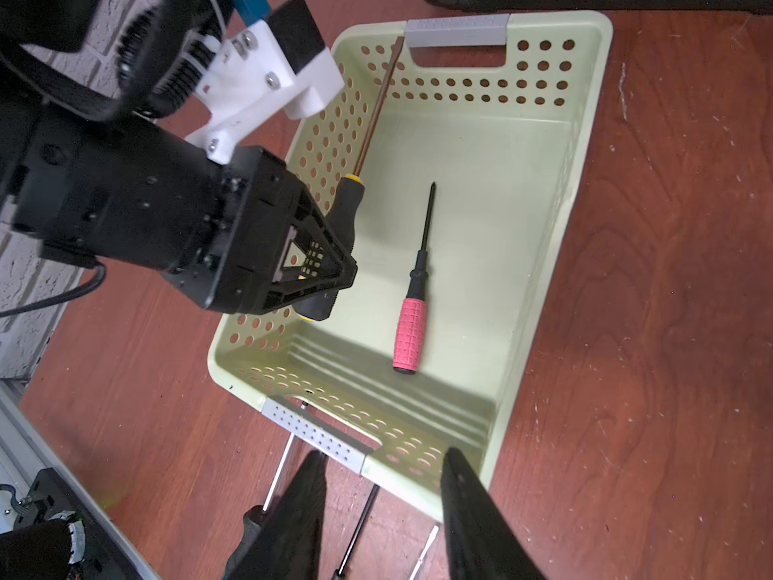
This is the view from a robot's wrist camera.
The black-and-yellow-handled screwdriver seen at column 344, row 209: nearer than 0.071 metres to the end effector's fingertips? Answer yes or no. no
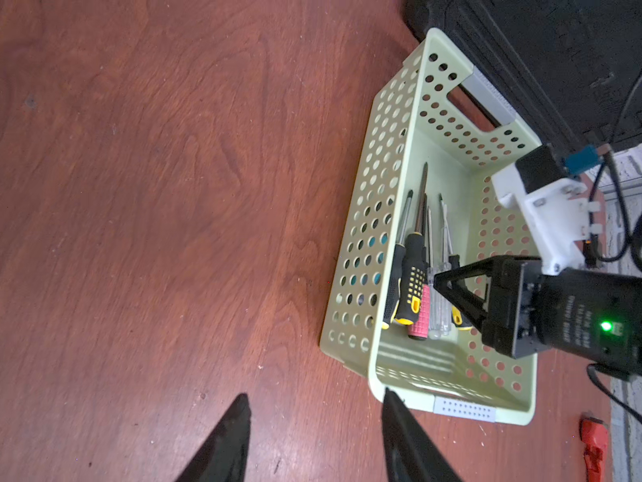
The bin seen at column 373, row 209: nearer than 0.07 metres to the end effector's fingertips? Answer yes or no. no
